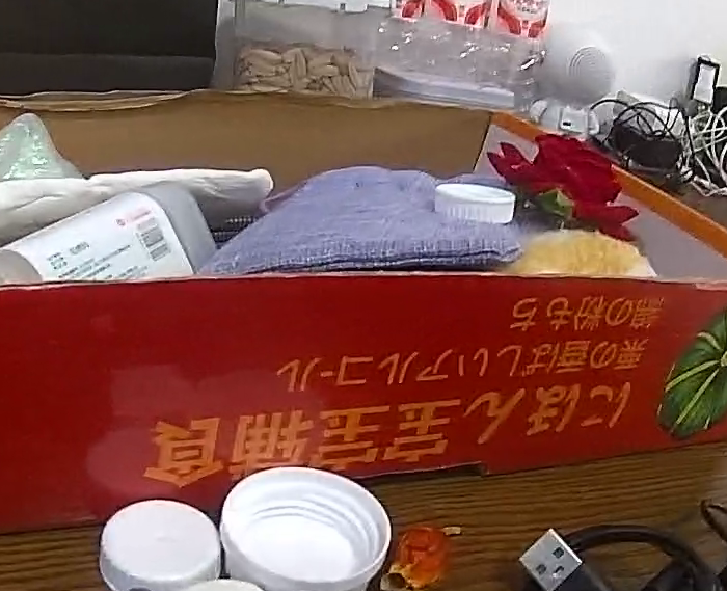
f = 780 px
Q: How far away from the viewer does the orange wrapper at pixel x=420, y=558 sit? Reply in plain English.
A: In camera coordinates, the orange wrapper at pixel x=420, y=558 has a depth of 7.2 inches.
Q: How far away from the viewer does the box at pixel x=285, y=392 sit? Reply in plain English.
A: In camera coordinates, the box at pixel x=285, y=392 has a depth of 7.3 inches.
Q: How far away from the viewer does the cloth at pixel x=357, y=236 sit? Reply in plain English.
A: In camera coordinates, the cloth at pixel x=357, y=236 has a depth of 9.9 inches.
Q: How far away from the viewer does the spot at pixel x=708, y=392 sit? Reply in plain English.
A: In camera coordinates, the spot at pixel x=708, y=392 has a depth of 10.5 inches.
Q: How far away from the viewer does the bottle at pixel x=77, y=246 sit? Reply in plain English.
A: In camera coordinates, the bottle at pixel x=77, y=246 has a depth of 7.9 inches.
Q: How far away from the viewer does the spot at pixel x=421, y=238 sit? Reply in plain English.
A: In camera coordinates, the spot at pixel x=421, y=238 has a depth of 10.0 inches.
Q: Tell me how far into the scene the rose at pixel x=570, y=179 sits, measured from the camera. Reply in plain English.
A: The camera is separated from the rose at pixel x=570, y=179 by 11.4 inches.
